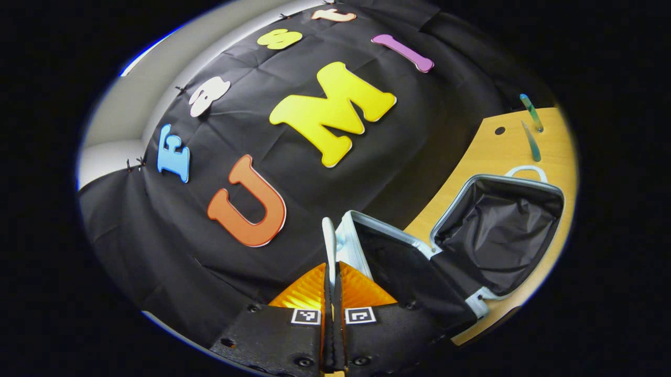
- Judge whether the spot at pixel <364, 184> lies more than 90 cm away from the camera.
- No.
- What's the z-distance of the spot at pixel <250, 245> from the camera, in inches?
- Roughly 19.3 in.
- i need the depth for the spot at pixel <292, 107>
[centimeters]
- Roughly 44.8 cm.
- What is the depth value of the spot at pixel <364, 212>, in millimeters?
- Roughly 479 mm.
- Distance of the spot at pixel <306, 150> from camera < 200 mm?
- No.
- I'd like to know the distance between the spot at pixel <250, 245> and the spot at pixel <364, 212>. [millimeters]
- Roughly 403 mm.
